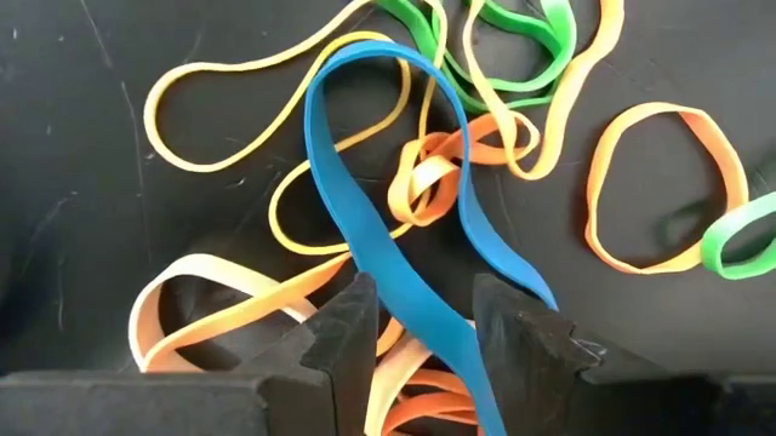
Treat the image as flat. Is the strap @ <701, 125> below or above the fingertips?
Above
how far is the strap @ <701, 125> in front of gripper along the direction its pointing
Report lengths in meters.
0.034 meters
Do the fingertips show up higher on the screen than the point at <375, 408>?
Yes
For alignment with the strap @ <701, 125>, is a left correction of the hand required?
No
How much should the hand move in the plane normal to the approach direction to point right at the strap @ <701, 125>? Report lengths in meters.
0.091 meters right, 0.042 meters up
